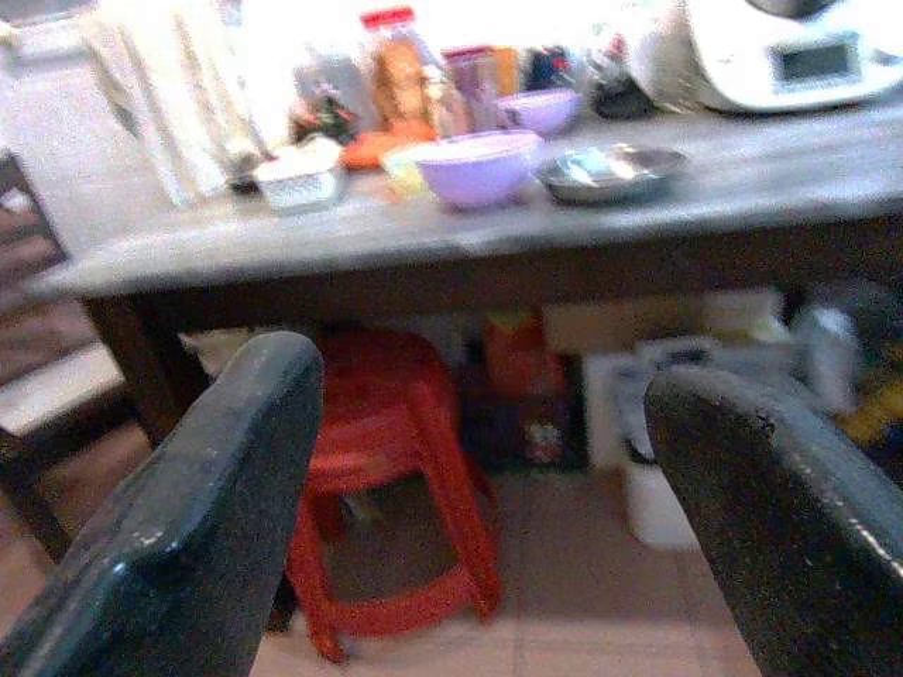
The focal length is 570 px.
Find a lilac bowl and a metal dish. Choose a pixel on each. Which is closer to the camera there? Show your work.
Lilac bowl: pixel (474, 169), depth: about 57.9 cm
Metal dish: pixel (610, 168), depth: about 64.6 cm
Comparison: 57.9 < 64.6
Closer to the camera: lilac bowl
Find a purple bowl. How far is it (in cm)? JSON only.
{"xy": [543, 112], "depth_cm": 92.4}
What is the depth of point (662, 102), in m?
1.019
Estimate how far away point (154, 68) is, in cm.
113.6
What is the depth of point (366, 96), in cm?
108.4
